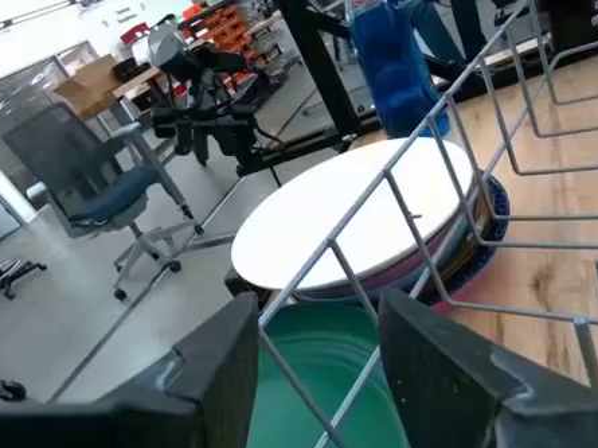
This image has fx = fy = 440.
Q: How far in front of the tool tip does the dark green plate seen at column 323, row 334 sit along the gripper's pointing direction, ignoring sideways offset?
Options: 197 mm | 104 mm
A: 197 mm
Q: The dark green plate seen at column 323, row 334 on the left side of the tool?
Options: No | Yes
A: No
